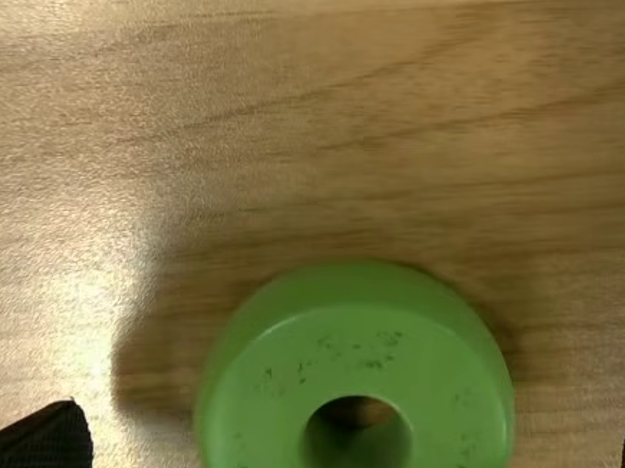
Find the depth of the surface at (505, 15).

3.5 in

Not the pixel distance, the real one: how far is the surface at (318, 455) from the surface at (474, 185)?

2.1 in

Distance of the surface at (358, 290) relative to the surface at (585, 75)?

2.1 in

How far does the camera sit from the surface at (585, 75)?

3.6 in

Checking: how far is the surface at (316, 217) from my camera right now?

3.9 in

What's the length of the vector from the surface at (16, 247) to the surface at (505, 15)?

3.7 in

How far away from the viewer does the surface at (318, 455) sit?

3.6 in

